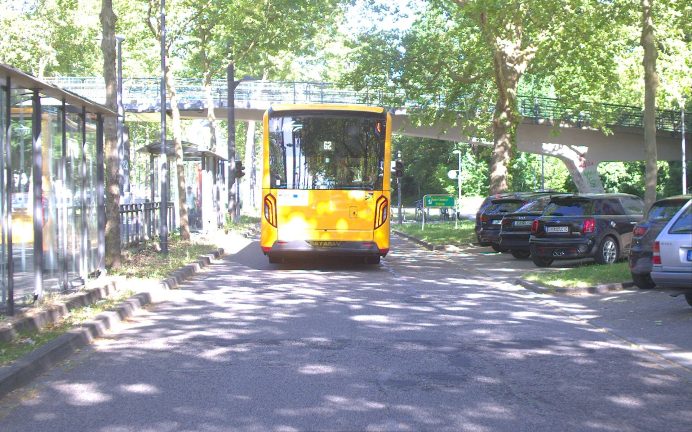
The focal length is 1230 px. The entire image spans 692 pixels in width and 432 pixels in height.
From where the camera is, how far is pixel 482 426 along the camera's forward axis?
8250mm

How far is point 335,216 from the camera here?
77.0 feet

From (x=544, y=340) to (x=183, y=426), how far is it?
594 cm

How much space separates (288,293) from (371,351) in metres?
7.05

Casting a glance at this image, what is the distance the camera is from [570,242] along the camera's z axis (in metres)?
24.0

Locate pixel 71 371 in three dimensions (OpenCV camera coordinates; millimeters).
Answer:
(-2337, 1364, 10586)

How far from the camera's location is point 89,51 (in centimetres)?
7334

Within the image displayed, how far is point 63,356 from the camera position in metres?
10.7

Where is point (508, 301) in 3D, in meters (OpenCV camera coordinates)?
(2.41, 1.31, 18.07)

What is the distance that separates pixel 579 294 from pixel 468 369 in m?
7.60

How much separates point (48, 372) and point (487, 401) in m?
3.59

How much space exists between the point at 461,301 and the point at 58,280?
6.41m

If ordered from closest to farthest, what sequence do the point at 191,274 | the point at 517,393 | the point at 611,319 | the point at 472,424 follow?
the point at 472,424
the point at 517,393
the point at 611,319
the point at 191,274

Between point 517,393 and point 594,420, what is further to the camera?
point 517,393

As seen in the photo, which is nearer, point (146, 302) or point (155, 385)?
point (155, 385)

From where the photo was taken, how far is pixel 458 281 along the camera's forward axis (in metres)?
22.1

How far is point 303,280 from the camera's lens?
21789mm

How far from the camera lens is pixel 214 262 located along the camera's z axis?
25561mm

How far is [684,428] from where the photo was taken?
8.25 metres

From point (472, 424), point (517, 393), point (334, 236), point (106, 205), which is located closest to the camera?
point (472, 424)

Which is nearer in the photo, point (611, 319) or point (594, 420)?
point (594, 420)

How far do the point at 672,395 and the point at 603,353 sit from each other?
247cm

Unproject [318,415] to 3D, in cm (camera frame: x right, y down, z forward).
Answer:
(-17, 141, 859)
